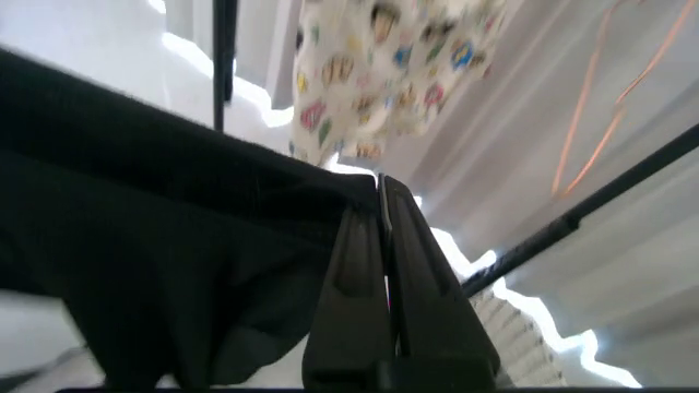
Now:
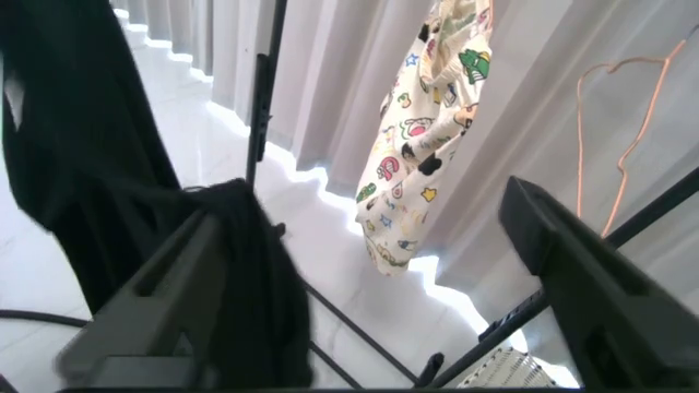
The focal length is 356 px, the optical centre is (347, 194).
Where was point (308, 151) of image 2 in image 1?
[283, 88]
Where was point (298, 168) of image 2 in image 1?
[274, 107]
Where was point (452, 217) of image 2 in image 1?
[438, 158]
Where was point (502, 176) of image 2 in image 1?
[493, 111]
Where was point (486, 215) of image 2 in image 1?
[475, 153]
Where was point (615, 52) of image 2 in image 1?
out of view
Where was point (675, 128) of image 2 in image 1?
[684, 59]
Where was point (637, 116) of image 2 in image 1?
[644, 46]
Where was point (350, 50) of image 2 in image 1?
out of view
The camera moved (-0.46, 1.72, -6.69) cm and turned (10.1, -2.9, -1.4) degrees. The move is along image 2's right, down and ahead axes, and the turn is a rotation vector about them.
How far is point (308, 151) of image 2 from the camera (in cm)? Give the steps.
In image 1: (283, 88)
Lens distortion: small
Without the rotation = (283, 88) rotated by (-10.1, 2.9, 1.4) degrees = (305, 153)
Parallax in x = 305 - 308 = -3 px, too small to triangulate
Depth by eye: about 154.8 cm
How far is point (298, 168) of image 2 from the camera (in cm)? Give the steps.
In image 1: (274, 107)
Lens distortion: small
Without the rotation = (274, 107) rotated by (-10.1, 2.9, 1.4) degrees = (296, 170)
Parallax in x = 296 - 298 = -2 px, too small to triangulate
Depth by eye: about 157.8 cm
